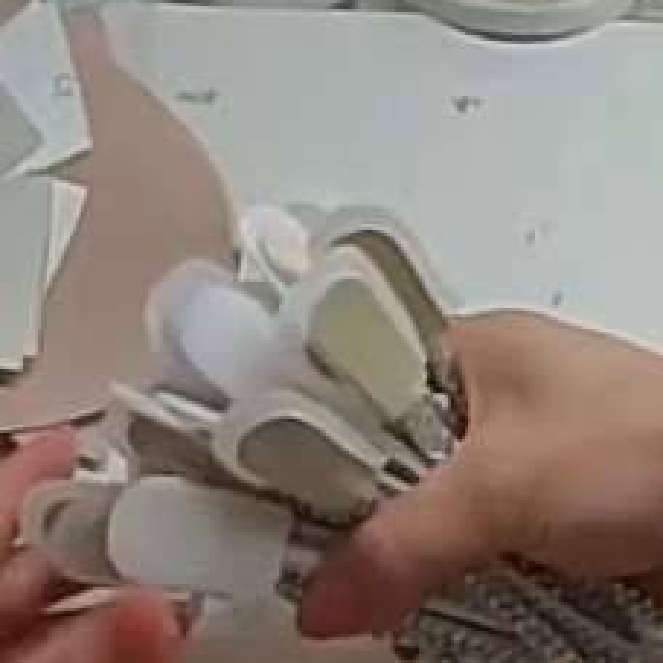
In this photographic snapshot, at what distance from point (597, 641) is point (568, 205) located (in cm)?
20.9

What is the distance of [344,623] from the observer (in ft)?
1.332

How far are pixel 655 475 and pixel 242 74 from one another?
0.954 ft

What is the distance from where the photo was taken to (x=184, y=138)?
0.575 metres

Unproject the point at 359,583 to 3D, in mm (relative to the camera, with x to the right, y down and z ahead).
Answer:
(7, 59, 401)

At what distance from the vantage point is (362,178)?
577mm

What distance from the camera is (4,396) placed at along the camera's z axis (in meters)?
0.515

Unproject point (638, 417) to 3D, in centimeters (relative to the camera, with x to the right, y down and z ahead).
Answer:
(6.9, 1.9, 37.9)

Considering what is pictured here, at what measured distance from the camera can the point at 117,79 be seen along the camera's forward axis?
0.594 meters

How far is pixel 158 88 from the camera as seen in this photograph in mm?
605

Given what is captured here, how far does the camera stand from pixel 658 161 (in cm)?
58.3

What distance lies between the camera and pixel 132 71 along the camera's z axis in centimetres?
60.8

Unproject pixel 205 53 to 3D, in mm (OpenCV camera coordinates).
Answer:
(-47, -103, 619)

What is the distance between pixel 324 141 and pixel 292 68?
40mm

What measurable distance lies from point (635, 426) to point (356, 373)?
2.52 inches

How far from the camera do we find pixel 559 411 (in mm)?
387

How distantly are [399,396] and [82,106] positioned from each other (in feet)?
0.764

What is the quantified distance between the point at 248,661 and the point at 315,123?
0.208 metres
